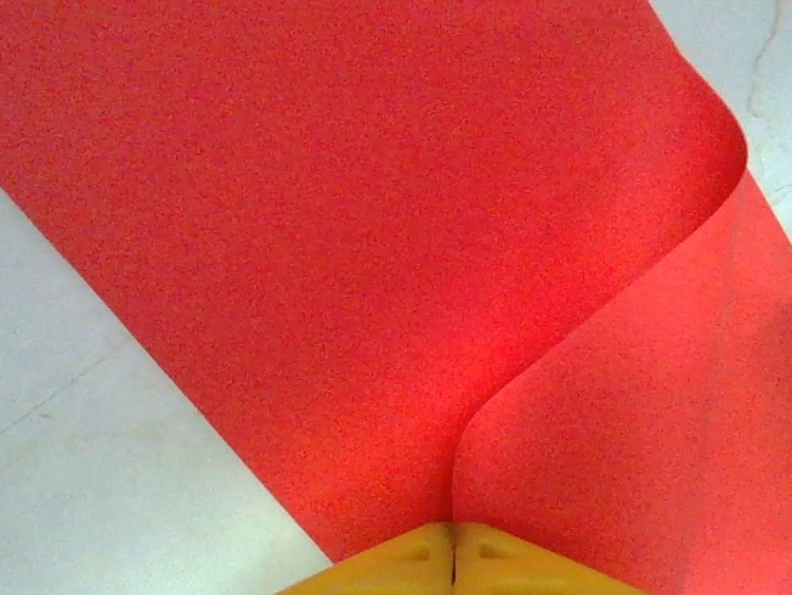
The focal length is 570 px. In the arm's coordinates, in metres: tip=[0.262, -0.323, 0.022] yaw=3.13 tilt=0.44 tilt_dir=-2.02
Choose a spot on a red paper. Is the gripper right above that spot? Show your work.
Red paper: pixel (348, 211)
Where the gripper would land: (450, 542)
Error right in the picture ≈ -0.017 m
Error up in the picture ≈ 0.056 m
Picture right, in the arm's axes = (cos(yaw), sin(yaw)) = (cos(3.13), sin(3.13)) = (-1.000, 0.012)
Picture up, in the arm's axes = (-sin(yaw), cos(yaw)) = (-0.012, -1.000)
Move = error right × picture right + error up × picture up = -0.017 × (-1.000, 0.012) + 0.056 × (-0.012, -1.000) = (0.016, -0.056) m
Target = tip + move = (0.262, -0.323) + (0.016, -0.056) = (0.278, -0.379) m
Distance to move = √(0.016² + (-0.056)²) = 0.058 m
Lined up (within 0.02 m)? 0.058 ≥ 0.02, so no
